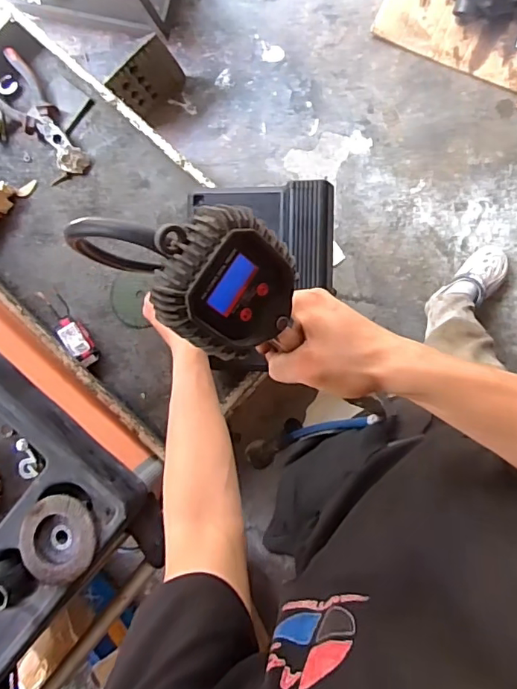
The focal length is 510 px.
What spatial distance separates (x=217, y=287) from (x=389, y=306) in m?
1.09

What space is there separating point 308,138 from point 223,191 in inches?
30.51

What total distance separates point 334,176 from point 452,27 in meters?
0.49

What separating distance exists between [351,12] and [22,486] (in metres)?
1.33

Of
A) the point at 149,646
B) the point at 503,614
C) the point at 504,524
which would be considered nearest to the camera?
the point at 503,614

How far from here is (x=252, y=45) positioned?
1.30 meters

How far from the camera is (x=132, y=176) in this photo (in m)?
0.74

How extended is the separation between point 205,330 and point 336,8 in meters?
1.34

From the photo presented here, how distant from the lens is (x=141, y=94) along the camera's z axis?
123.7cm

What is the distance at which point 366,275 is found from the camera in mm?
1323

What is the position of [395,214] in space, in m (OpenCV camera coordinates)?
(0.369, -0.354, 1.305)

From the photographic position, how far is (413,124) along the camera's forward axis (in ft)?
4.15

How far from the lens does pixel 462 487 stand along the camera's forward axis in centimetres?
37.0

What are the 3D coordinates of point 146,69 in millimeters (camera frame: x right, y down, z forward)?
(-275, -680, 1185)

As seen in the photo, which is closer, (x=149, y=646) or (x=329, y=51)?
(x=149, y=646)

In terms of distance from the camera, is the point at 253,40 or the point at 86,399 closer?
the point at 86,399

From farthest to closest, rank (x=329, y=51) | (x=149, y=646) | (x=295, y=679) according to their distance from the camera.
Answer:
(x=329, y=51), (x=149, y=646), (x=295, y=679)

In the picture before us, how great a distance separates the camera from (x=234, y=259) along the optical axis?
0.948 ft

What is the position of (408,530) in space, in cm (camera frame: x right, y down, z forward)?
(10.7, 12.8, 37.0)

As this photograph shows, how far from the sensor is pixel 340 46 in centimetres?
127.8

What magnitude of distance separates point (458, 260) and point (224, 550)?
108.3cm

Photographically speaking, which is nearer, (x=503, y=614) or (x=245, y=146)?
(x=503, y=614)

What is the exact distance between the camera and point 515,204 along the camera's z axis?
1247 millimetres
